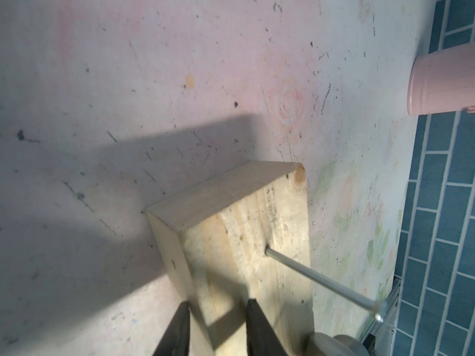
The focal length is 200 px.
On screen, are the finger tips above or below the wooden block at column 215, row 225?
below

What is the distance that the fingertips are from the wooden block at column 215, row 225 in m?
0.042 meters

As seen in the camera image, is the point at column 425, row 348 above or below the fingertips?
below

